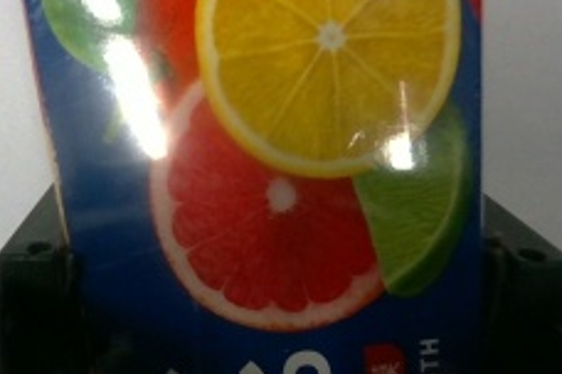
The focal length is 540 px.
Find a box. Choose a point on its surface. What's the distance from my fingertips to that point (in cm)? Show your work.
Where the fingertips would meet: pixel (246, 210), depth ≈ 11.2 cm
Box: pixel (252, 13), depth ≈ 5.2 cm
Ahead = object depth - fingertip depth = 5.2 - 11.2 = -6.0 cm
Right of the fingertips ≈ -0.4 cm
Down from the fingertips ≈ -2.3 cm
Total distance = √(ahead² + right² + down²) = √((-6.0)² + (-0.4)² + (-2.3)²) = 6.4 cm
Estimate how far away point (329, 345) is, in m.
0.06
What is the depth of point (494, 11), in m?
0.11
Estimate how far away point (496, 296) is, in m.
0.07
